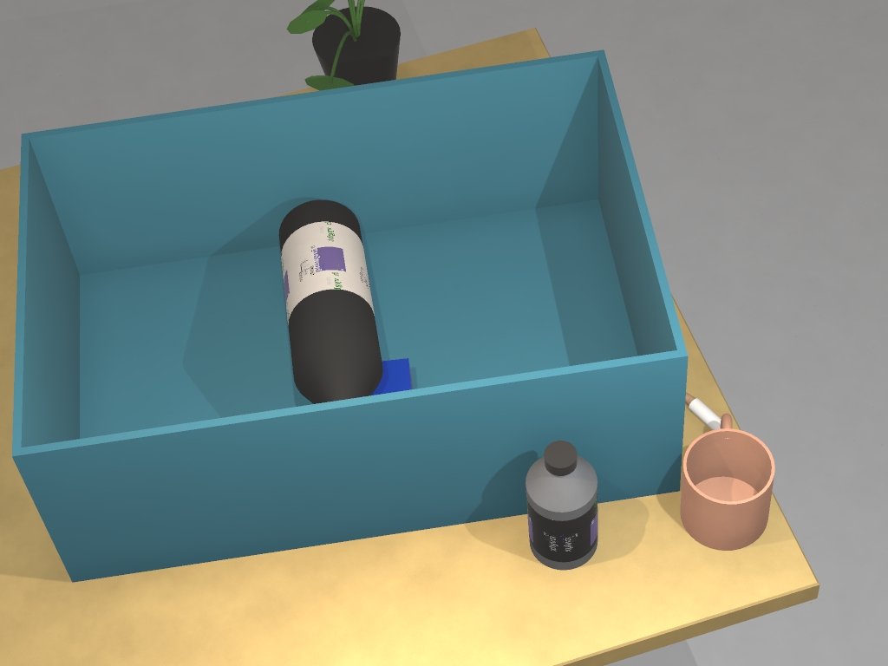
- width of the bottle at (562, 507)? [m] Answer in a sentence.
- I'd estimate 0.06 metres.
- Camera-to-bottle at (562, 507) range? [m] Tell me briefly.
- 1.58 metres or so.
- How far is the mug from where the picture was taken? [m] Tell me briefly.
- About 1.71 metres from the camera.
